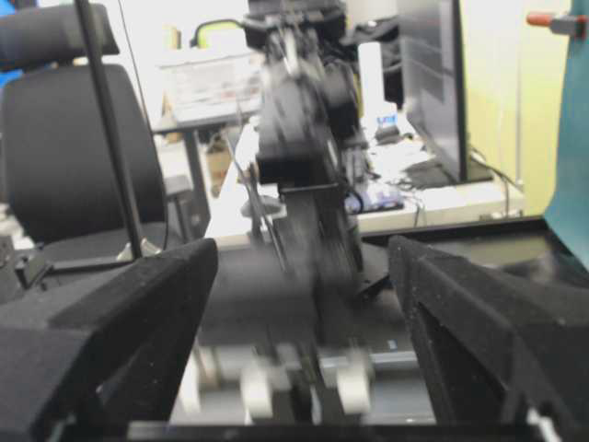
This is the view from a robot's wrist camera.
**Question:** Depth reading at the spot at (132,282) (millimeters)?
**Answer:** 106 mm

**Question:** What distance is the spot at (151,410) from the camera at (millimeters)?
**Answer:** 115 mm

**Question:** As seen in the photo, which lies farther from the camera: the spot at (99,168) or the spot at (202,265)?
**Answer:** the spot at (99,168)

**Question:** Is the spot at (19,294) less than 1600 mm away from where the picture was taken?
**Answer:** yes

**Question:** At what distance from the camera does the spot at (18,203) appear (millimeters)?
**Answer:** 1606 mm

